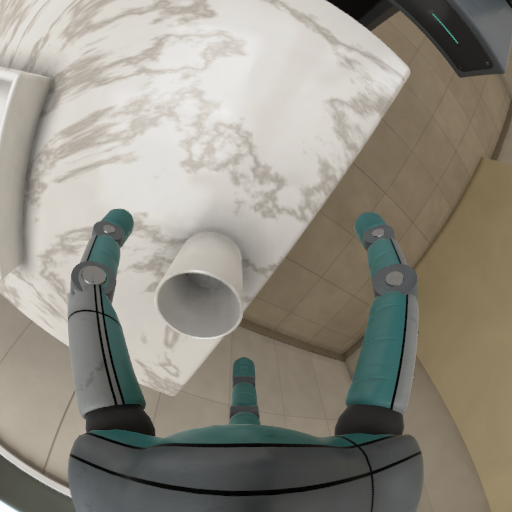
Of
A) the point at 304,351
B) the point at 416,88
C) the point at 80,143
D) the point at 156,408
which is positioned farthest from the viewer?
the point at 304,351

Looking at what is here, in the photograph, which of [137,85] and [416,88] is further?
[416,88]

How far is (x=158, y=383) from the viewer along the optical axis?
1.146 feet

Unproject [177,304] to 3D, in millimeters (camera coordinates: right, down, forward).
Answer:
(-72, 45, 192)

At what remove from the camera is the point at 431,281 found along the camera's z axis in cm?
106.7

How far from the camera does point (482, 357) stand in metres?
0.57

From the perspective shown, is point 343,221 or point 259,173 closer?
point 259,173

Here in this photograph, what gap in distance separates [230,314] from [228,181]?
12.1 centimetres

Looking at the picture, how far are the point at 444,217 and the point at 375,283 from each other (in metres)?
1.60

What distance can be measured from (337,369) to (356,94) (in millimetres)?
1691

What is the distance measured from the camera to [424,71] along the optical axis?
67.1cm

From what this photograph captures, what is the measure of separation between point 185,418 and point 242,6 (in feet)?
3.40

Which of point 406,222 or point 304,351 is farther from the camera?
point 304,351

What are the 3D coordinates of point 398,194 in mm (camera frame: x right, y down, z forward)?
(788, -340, 1021)

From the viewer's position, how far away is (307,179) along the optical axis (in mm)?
199

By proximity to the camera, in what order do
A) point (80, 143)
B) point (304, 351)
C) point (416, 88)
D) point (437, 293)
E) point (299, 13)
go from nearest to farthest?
1. point (299, 13)
2. point (80, 143)
3. point (416, 88)
4. point (437, 293)
5. point (304, 351)

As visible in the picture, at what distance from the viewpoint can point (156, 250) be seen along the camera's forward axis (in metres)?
0.23

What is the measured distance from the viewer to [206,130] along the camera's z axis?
0.569 feet

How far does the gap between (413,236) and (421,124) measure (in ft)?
2.24

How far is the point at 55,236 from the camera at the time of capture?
0.21m

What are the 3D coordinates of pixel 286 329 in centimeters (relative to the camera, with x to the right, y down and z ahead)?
(20.3, 49.0, 141.7)

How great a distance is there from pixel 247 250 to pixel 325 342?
60.19 inches

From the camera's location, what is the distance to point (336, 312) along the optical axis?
1.37 meters
